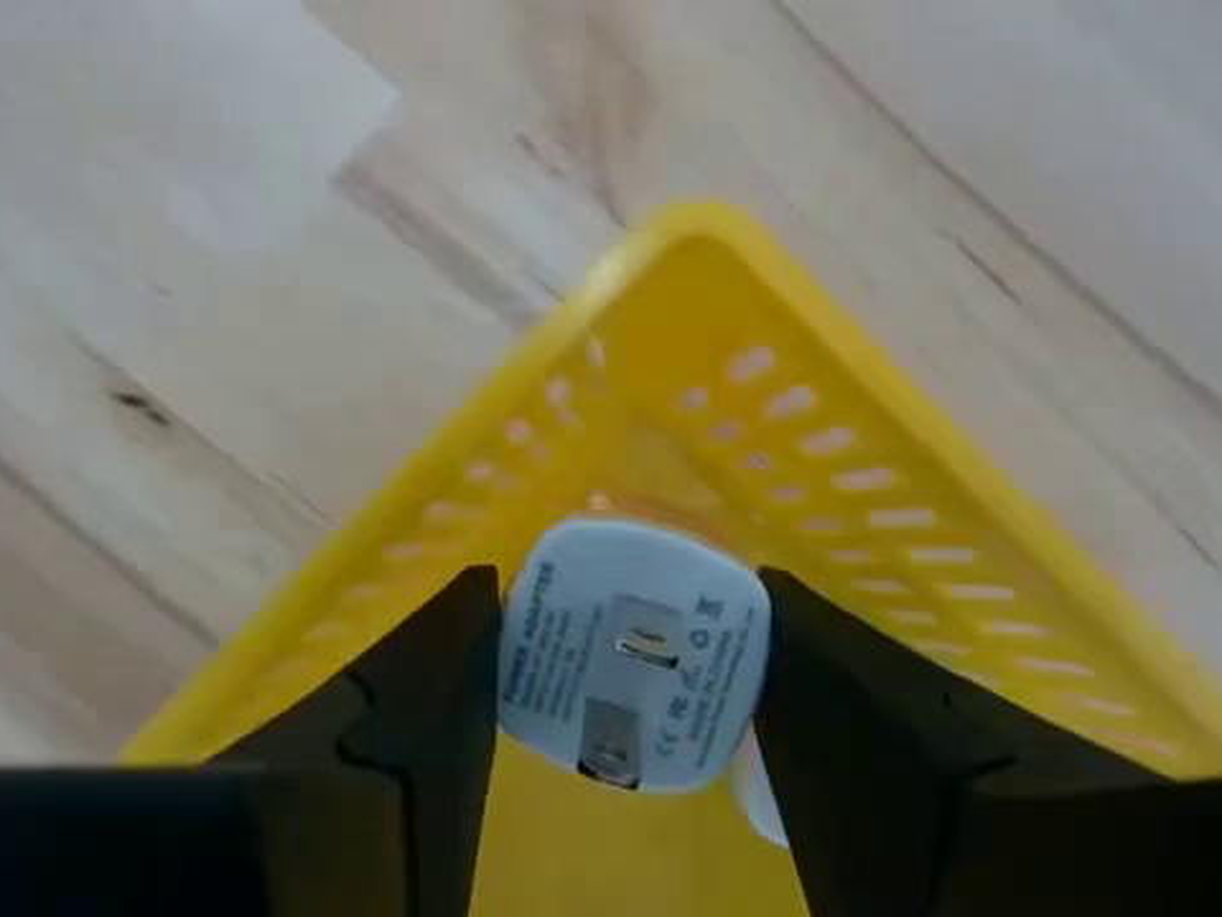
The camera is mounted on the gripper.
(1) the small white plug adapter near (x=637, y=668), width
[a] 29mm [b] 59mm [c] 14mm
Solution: [a] 29mm
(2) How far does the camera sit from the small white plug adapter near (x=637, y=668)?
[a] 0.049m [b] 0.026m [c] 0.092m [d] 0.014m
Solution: [c] 0.092m
